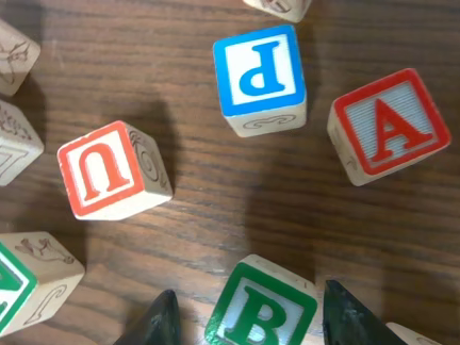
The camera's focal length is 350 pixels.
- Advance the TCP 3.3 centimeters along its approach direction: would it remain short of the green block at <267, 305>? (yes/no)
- no
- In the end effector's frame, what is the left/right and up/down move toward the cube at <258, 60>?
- right 6 millimeters and up 62 millimeters
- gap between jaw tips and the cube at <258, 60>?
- around 86 millimeters
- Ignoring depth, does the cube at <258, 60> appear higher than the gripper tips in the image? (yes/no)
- yes
